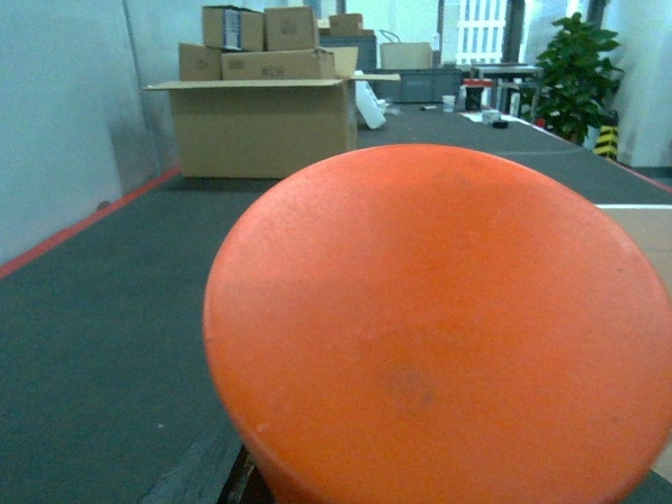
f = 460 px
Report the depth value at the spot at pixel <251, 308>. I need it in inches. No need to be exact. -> From the viewpoint of this photo, the spot at pixel <251, 308> is 3 inches away.
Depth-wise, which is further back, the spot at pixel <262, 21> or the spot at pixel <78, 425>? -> Of the two, the spot at pixel <262, 21> and the spot at pixel <78, 425>, the farther is the spot at pixel <262, 21>.
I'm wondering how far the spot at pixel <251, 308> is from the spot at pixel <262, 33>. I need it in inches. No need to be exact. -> The distance of the spot at pixel <262, 33> from the spot at pixel <251, 308> is about 49 inches.
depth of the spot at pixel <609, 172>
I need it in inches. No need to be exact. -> The scene depth at the spot at pixel <609, 172> is 48 inches.
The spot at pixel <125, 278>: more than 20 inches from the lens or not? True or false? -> true
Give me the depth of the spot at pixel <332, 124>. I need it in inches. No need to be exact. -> The spot at pixel <332, 124> has a depth from the camera of 46 inches.
